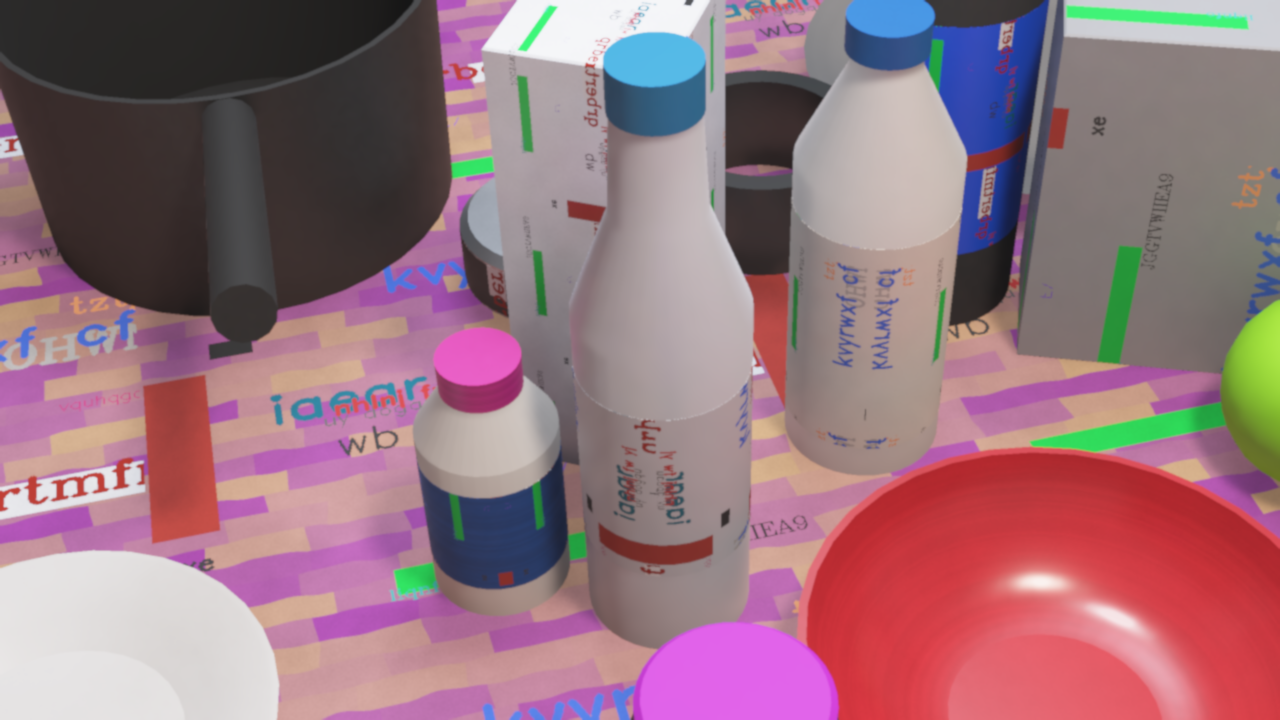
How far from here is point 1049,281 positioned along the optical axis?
728 millimetres

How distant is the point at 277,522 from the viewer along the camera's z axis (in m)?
0.70

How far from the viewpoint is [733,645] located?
0.49 meters

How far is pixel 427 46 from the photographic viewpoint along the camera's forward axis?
78.7 cm

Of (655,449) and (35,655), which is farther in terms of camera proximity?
(35,655)

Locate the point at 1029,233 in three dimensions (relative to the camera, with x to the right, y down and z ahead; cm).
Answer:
(16.5, -5.4, 74.9)

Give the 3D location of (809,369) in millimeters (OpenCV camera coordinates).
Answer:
(65, 4, 683)

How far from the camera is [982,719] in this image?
0.61 meters

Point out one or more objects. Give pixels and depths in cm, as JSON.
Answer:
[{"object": "pot", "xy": [311, 131], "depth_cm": 74.2}]

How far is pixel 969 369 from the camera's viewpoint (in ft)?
2.46

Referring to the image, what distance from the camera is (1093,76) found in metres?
0.66

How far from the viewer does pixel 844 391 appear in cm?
67.8

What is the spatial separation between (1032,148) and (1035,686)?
1.085ft

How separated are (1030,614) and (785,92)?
30.1 centimetres

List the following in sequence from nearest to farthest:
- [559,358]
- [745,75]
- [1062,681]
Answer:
[1062,681], [559,358], [745,75]

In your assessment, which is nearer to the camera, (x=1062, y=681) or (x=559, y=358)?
(x=1062, y=681)

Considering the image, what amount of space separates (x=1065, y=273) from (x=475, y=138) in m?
0.32

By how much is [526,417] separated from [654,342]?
0.268 ft
